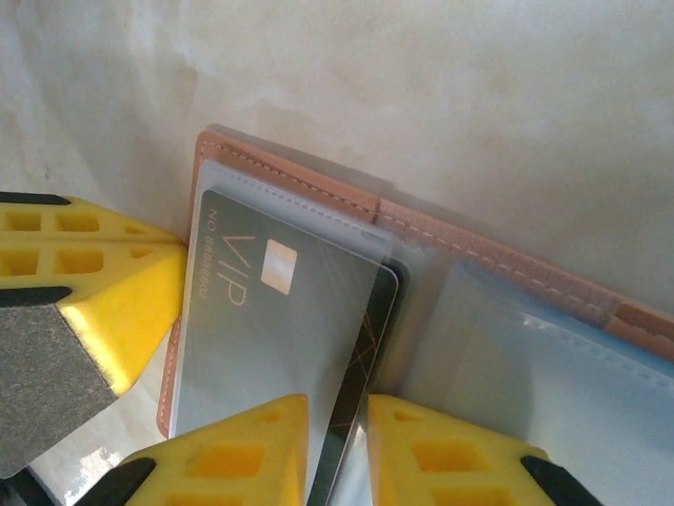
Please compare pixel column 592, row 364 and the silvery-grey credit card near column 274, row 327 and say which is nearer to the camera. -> That would be pixel column 592, row 364.
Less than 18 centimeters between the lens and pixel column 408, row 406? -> yes
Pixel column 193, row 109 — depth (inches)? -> About 4.5 inches.
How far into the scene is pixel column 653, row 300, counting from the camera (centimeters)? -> Pixel column 653, row 300 sits about 6.3 centimeters away.
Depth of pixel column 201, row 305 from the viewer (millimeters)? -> Roughly 111 millimeters from the viewpoint.
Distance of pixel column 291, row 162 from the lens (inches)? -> The depth is 3.8 inches.
